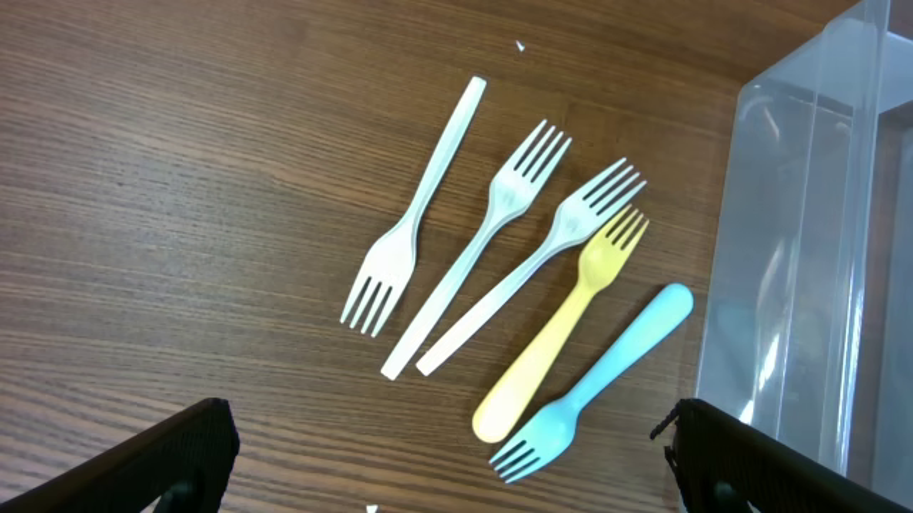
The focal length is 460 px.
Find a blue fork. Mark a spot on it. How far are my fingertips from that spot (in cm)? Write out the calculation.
Where the fingertips would meet: pixel (452, 421), depth ≈ 9.5 cm
Blue fork: pixel (544, 436), depth ≈ 24.9 cm
Forward = object depth - fingertip depth = 24.9 - 9.5 = 15.4 cm
Right of the fingertips ≈ 4.8 cm
Down from the fingertips ≈ 6.3 cm
Distance = √(forward² + right² + down²) = √(15.4² + 4.8² + 6.3²) = 17.3 cm
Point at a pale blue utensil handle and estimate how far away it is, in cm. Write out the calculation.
Location: (666, 311)
Edge pixels: (572, 405), (688, 289)
Apparent size = √((688 - 572)² + (405 - 289)²) = 164 px
Physical size ≈ 10.0 cm
Depth = focal length · physical size / apparent size = 460 · 10.0 / 164 = 28.0 cm
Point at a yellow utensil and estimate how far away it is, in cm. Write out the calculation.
Location: (609, 247)
Edge pixels: (481, 439), (635, 209)
Apparent size = √((635 - 481)² + (439 - 209)²) = 277 px
Physical size ≈ 16.5 cm
Depth = focal length · physical size / apparent size = 460 · 16.5 / 277 = 27.4 cm
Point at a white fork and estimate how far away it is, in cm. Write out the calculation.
Location: (518, 183)
Edge pixels: (388, 376), (554, 127)
Apparent size = √((554 - 388)² + (376 - 127)²) = 299 px
Physical size ≈ 17.8 cm
Depth = focal length · physical size / apparent size = 460 · 17.8 / 299 = 27.4 cm
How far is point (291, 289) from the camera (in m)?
0.25
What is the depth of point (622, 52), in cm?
30.4
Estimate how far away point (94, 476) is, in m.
0.06
